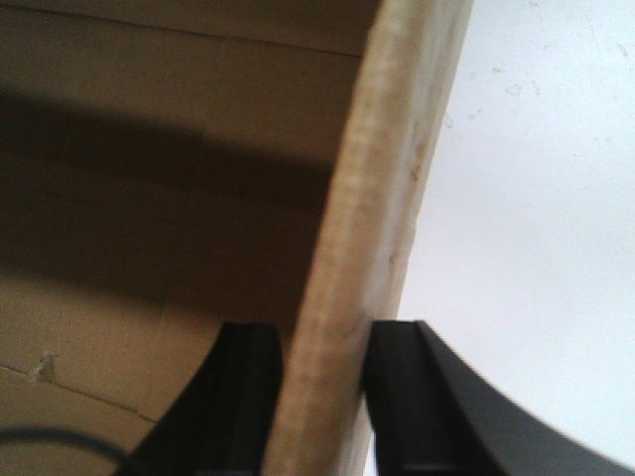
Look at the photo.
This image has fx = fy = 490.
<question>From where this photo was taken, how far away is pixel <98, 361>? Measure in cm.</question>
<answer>32.3</answer>
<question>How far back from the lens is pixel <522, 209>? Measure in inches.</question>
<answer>13.5</answer>
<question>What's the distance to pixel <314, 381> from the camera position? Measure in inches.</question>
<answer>3.2</answer>
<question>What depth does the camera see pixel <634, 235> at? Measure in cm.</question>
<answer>33.1</answer>
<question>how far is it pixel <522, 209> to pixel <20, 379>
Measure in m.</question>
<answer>0.356</answer>
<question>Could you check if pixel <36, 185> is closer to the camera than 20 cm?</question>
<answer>No.</answer>
